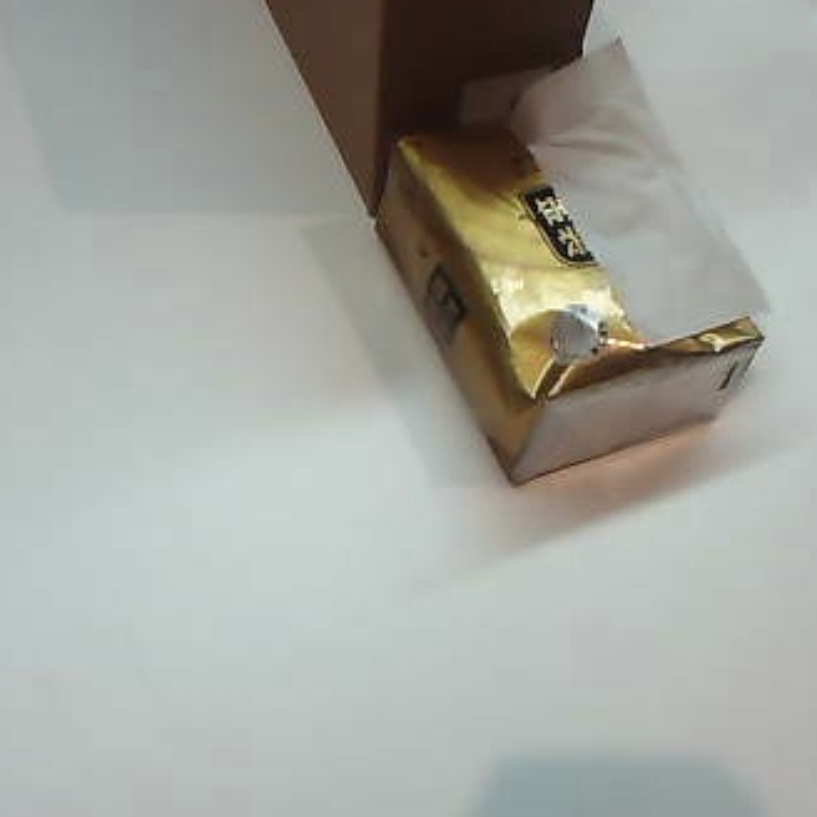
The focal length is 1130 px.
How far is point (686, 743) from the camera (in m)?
0.398
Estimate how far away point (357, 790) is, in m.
0.373
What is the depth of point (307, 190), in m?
0.500
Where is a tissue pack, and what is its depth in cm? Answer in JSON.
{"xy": [554, 367], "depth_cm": 40.0}
